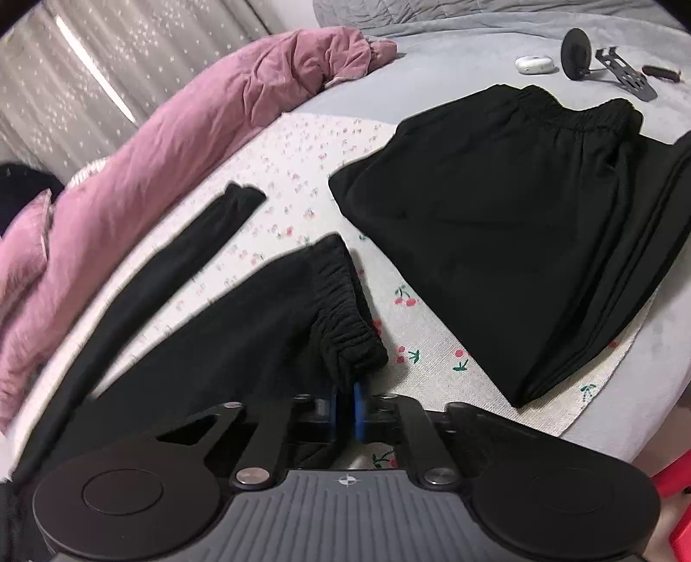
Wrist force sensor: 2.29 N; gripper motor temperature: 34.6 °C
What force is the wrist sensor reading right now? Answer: The wrist force sensor reads 2.29 N.
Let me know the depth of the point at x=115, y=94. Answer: ~140.4 cm
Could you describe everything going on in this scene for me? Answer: Black garments, one with a ribbed edge, are laid out on a pale cloth with a small cherry pattern, with a rolled pink blanket or quilt along the left and a patterned grey curtain behind it. A small white rounded case and a few dark small items sit on the grey fabric at the upper right. A black and grey gripper reaches in from the bottom edge, close to the clothing.
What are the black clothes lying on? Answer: A pale, cherry-patterned cloth on what looks like a bed.
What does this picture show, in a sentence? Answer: It shows a robot gripper over black clothes spread out on a cherry-print cloth, with pink bedding beside them.
